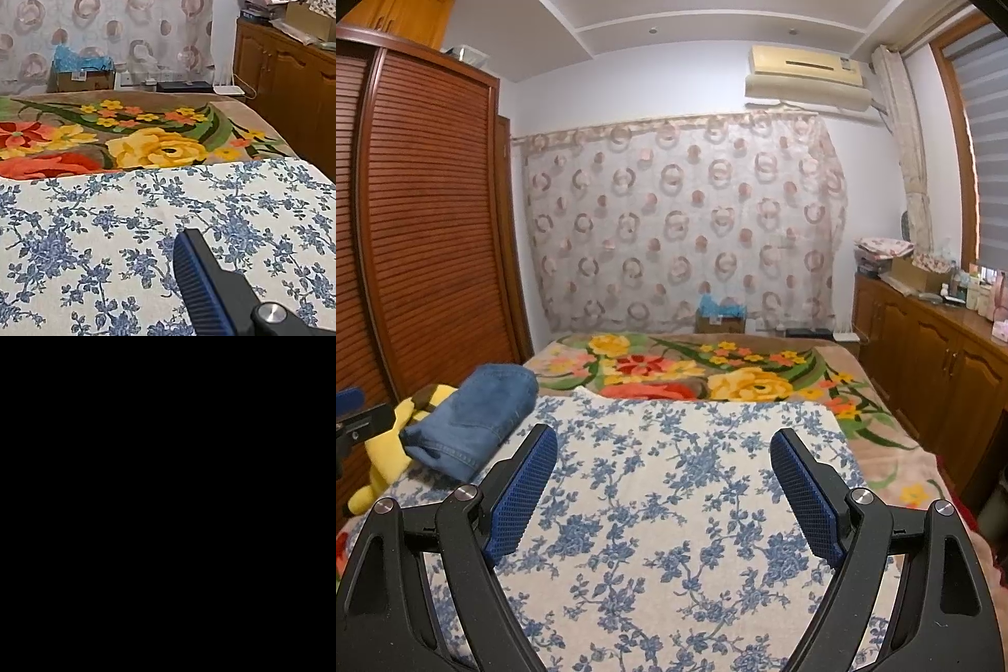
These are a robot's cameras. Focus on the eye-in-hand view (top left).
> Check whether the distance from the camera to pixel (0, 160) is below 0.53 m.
nope
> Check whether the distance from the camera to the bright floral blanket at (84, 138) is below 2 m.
yep
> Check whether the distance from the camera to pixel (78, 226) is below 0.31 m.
nope
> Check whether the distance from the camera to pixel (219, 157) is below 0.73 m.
nope
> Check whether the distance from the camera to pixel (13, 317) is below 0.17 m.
nope
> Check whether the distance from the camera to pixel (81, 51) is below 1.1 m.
nope
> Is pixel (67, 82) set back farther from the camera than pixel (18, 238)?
yep
